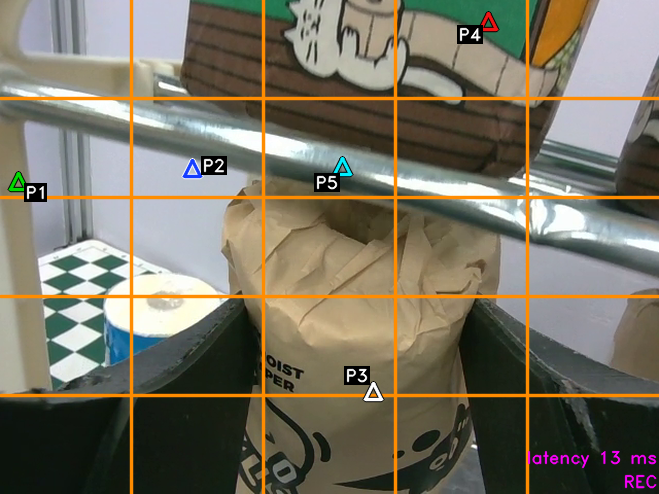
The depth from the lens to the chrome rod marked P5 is 91mm.
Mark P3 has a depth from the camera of 116mm.
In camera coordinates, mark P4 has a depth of 88mm.
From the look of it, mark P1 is 118mm from the camera.
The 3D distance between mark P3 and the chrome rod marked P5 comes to 61mm.
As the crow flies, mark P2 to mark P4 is 599mm.
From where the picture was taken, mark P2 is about 640mm away.
